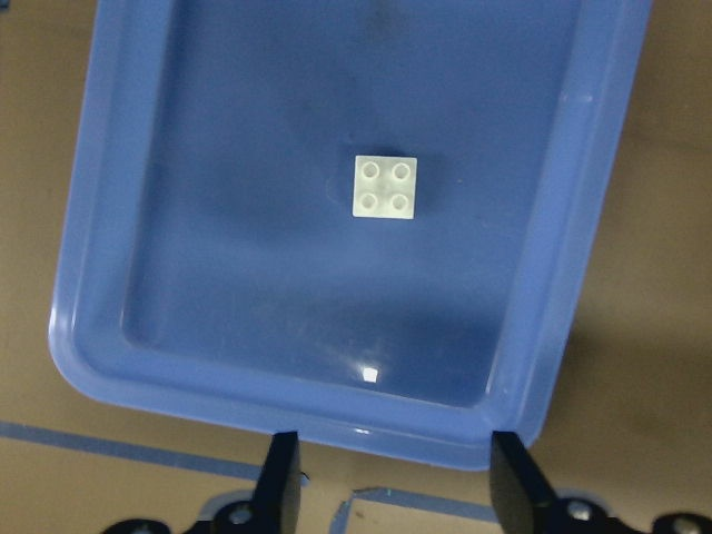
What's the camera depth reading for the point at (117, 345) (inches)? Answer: approximately 11.5 inches
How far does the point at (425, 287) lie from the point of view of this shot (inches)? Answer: approximately 11.7 inches
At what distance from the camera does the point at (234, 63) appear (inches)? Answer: approximately 11.2 inches
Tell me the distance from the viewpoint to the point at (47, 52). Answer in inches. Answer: approximately 11.2 inches
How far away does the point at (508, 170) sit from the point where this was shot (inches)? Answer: approximately 11.4 inches
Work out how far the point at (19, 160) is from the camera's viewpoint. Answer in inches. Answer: approximately 11.4 inches
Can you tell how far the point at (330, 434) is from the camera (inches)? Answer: approximately 10.9 inches
